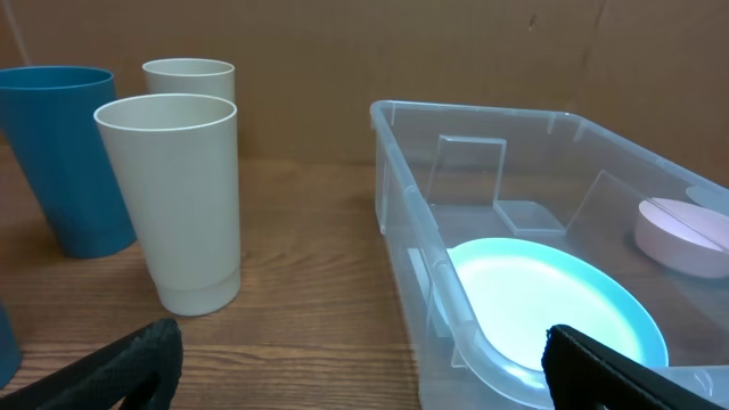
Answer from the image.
Picture this frame reflected across its horizontal center line. On which side of the white cup near x=168, y=131, left or right, does the separate blue cup near x=51, y=96 land?
[a] right
[b] left
Answer: b
Told to pick the object farther left in the photo, which should the robot choose: the white cup near x=168, y=131 or the separate blue cup near x=51, y=96?
[a] the separate blue cup
[b] the white cup
Answer: a
